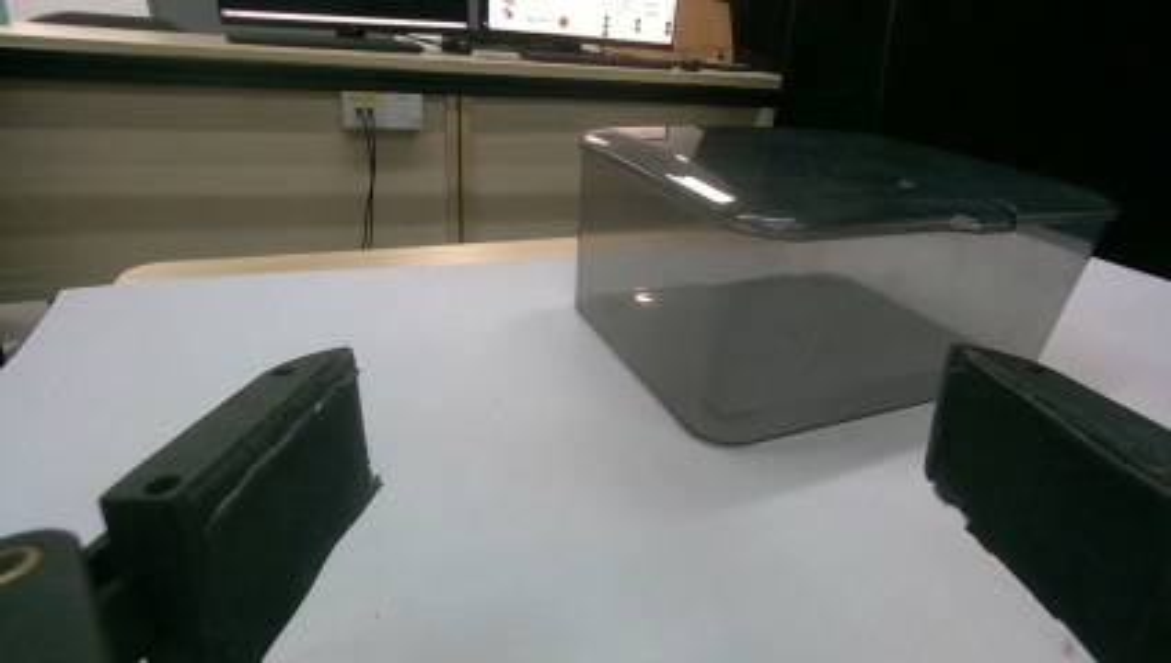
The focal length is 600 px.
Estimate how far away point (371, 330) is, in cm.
32.4
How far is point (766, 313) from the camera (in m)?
0.23
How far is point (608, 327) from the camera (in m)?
0.33
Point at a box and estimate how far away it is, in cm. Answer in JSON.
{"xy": [829, 277], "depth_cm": 23.1}
